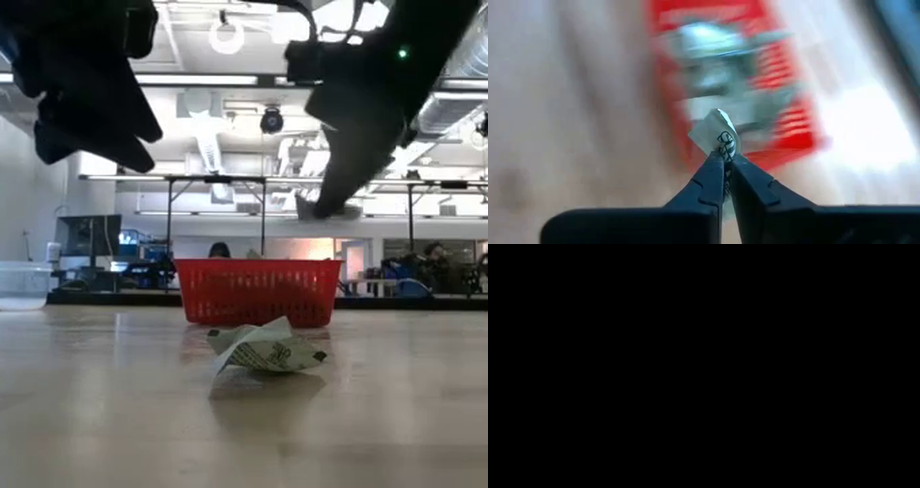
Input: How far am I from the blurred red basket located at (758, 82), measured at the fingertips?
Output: Something like 10.4 centimeters.
